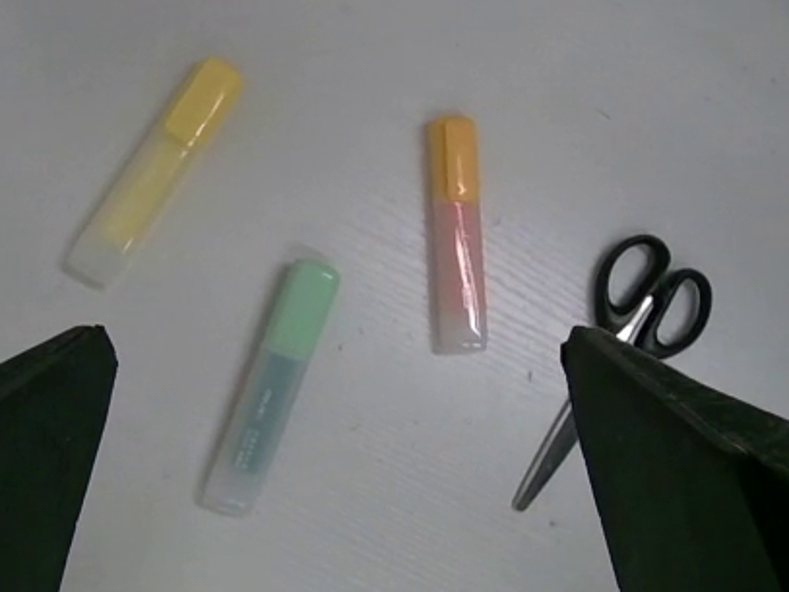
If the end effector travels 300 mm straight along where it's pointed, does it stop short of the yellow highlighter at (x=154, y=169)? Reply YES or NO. NO
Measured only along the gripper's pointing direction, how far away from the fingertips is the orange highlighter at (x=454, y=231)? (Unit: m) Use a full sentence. In the gripper's forward direction, the gap from the tips to the orange highlighter at (x=454, y=231) measures 0.163 m.
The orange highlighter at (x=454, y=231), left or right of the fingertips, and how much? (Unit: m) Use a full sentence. In the left-right direction, the orange highlighter at (x=454, y=231) is displaced from the claw by 0.049 m right.
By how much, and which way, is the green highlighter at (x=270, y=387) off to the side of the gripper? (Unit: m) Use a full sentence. In the left-right direction, the green highlighter at (x=270, y=387) is displaced from the claw by 0.038 m left.
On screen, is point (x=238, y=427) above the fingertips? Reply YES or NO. NO.
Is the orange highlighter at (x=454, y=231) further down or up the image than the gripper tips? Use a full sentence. The orange highlighter at (x=454, y=231) is further up in the image.
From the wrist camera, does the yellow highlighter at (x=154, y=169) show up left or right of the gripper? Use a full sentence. To center on the yellow highlighter at (x=154, y=169), the arm must translate left.
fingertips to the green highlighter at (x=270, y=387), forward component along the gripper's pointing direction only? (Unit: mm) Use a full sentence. Looking down the gripper's axis, the fingertips are behind the green highlighter at (x=270, y=387) by 88 mm.
